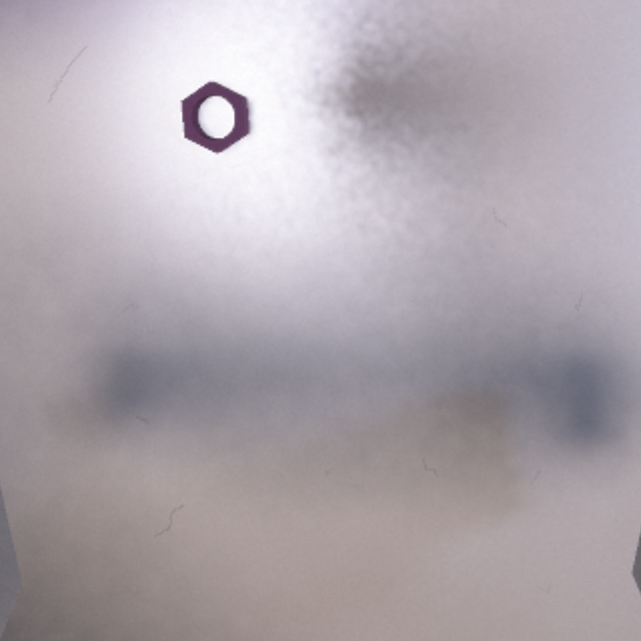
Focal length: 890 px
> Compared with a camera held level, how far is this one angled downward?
About 76 degrees
